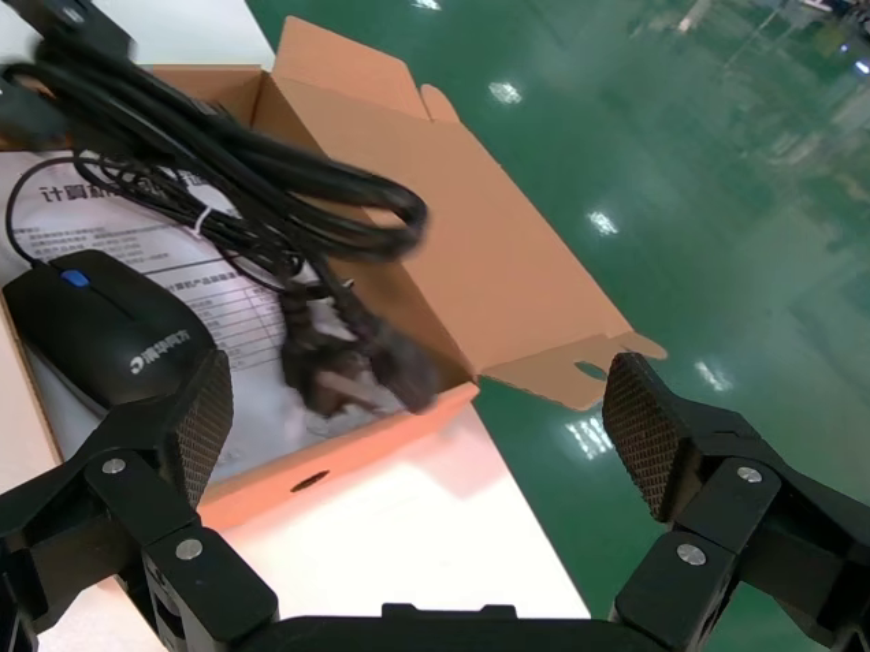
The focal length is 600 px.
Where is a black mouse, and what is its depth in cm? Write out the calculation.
Position in the image: (111, 328)
Edges: (56, 370), (150, 279)
Span in pixels = sqrt((150 - 56)^2 + (370 - 279)^2) = 131 px
Actual span ≈ 5.7 cm
Depth = focal length * actual span / span in pixels = 600 * 5.7 / 131 = 26.1 cm
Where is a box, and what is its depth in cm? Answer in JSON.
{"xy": [493, 297], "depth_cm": 34.6}
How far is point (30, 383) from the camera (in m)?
0.237
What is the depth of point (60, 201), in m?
0.307
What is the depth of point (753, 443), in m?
0.109
